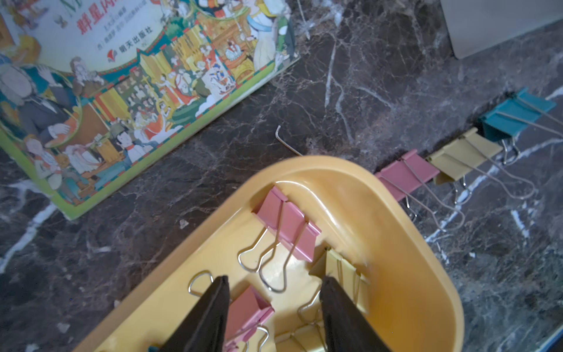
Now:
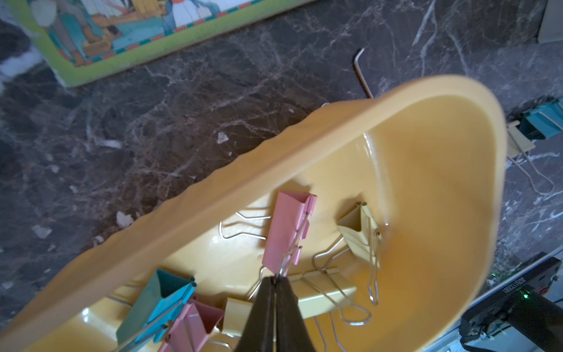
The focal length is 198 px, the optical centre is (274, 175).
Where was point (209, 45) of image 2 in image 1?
[159, 164]
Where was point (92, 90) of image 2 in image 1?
[87, 216]
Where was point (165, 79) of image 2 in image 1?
[133, 195]
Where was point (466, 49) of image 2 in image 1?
[381, 90]
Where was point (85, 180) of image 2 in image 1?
[89, 281]
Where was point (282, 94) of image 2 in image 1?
[223, 178]
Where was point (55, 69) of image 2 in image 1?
[63, 212]
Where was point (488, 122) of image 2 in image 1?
[349, 176]
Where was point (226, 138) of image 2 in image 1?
[187, 223]
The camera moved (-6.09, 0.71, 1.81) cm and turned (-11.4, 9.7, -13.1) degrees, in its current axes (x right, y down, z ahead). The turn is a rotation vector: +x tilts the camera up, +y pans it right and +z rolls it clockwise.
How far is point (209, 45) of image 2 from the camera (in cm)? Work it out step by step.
Match in image 1: (159, 164)
Lens distortion: small, but non-square pixels can throw off triangulation
Depth by eye ≈ 9.5 cm
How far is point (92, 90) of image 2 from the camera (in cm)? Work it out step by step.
Match in image 1: (87, 216)
Lens distortion: small
Corrected for the turn = (87, 216) rotated by (11.4, -9.7, 13.1) degrees = (10, 124)
Disparity in x = 10 - 92 = -82 px
Pixels from centre = 10 - 274 = -264 px
Depth = (focal length * move right - pixels from centre * move ahead) / disparity = (198 * (-6.09) - (-264) * 1.81) / (-82) = (-1205.82 - (-477.84)) / (-82) = -727.98 / (-82) = 8.9 cm
